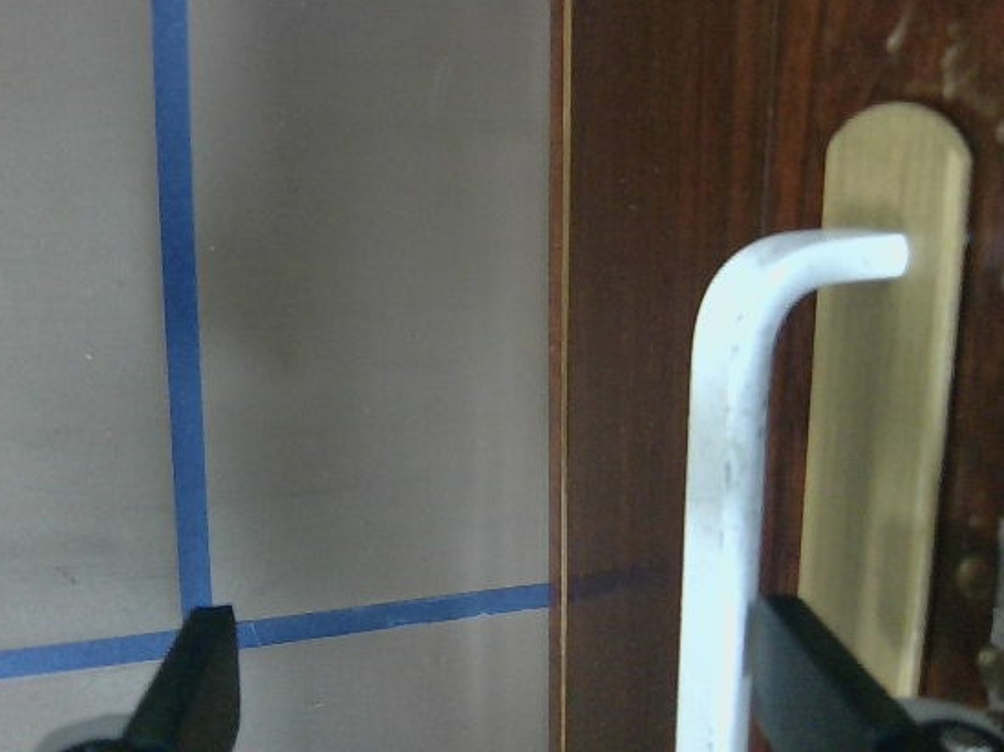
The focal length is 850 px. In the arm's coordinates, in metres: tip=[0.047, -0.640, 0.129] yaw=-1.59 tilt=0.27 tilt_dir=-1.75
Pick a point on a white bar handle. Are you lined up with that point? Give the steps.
White bar handle: pixel (770, 275)
Where the gripper would land: (358, 428)
Offset right in the image ≈ 0.042 m
Offset up in the image ≈ 0.066 m
Image right, in the arm's axes = (cos(yaw), sin(yaw)) = (cos(-1.59), sin(-1.59)) = (-0.019, -1.000)
Image up, in the arm's axes = (-sin(yaw), cos(yaw)) = (1.000, -0.019)
Move = offset right * image right + offset up * image up = 0.042 * (-0.019, -1.000) + 0.066 * (1.000, -0.019) = (0.065, -0.043) m
Goal = tip + move = (0.047, -0.640) + (0.065, -0.043) = (0.112, -0.683) m
Length of the move = sqrt(0.065^2 + (-0.043)^2) = 0.078 m
Lined up (within 0.02 m)? 0.078 >= 0.02, so no
